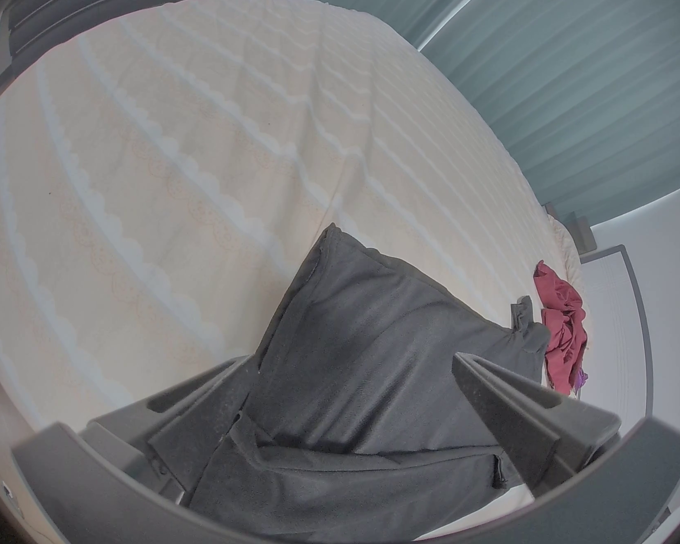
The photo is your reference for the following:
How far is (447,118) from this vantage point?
18.13 inches

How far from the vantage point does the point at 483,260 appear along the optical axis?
0.33 metres

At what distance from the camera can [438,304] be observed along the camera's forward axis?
0.751 feet

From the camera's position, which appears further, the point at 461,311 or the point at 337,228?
the point at 461,311

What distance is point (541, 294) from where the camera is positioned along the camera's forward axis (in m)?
0.47

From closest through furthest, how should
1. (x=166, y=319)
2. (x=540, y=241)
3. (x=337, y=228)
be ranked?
(x=166, y=319)
(x=337, y=228)
(x=540, y=241)

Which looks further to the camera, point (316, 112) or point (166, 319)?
point (316, 112)

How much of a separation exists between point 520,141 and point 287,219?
5.365 feet

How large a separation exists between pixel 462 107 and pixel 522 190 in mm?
455

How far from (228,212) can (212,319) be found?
8.1 centimetres

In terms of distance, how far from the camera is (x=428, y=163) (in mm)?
320

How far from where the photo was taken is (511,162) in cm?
78.3

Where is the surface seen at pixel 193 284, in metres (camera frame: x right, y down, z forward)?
(-0.102, 0.010, 0.132)

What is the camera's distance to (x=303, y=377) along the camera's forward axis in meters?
0.14

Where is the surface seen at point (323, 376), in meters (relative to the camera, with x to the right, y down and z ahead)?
(-0.012, 0.076, 0.149)

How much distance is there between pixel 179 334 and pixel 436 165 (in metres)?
0.42

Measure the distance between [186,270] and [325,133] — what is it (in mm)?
208

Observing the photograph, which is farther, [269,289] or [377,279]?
[377,279]

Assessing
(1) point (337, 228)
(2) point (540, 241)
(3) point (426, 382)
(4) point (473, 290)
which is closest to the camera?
(1) point (337, 228)

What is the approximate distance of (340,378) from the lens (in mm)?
156

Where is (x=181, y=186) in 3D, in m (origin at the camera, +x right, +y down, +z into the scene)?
(-0.127, -0.065, 0.139)

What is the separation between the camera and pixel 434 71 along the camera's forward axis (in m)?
0.63

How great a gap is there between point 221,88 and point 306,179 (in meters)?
0.15
